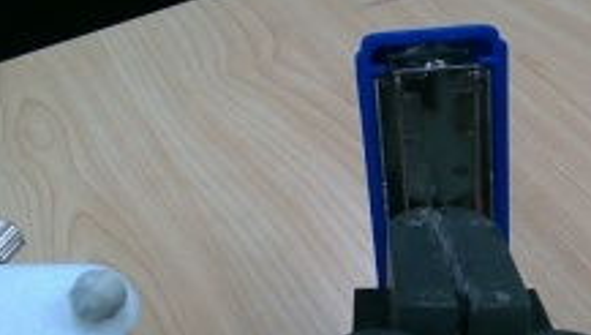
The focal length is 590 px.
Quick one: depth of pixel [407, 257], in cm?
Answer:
I'd say 8.7 centimeters.
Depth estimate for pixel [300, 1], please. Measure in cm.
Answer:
36.9 centimeters from the camera.
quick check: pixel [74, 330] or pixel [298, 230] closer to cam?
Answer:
Going with pixel [74, 330].
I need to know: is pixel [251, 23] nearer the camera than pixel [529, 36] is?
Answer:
No.
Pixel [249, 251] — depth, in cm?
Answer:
Somewhere near 23.2 centimeters.
